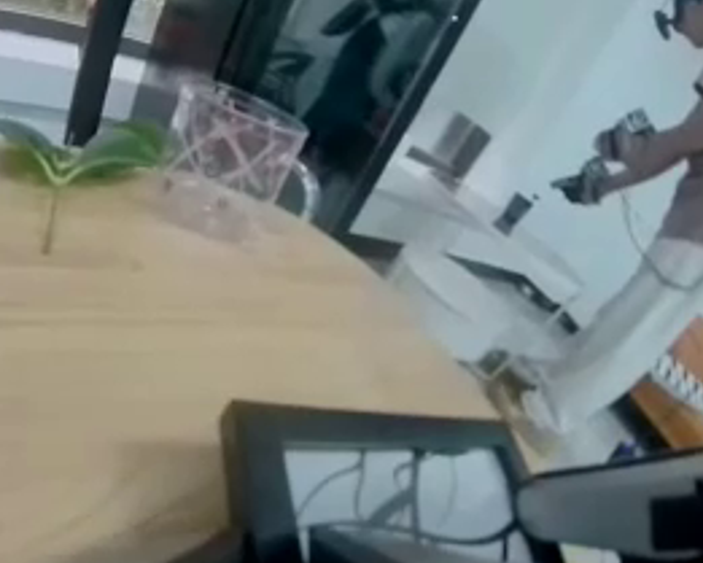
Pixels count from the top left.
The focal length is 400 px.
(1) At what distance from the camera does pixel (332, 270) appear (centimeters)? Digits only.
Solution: 31.5
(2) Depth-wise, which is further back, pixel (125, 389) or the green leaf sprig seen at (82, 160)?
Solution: green leaf sprig seen at (82, 160)
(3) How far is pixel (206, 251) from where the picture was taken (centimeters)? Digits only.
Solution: 24.1
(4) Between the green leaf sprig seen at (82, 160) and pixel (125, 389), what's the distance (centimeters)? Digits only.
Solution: 15.9
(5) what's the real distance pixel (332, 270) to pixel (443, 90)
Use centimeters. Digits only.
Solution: 143.6
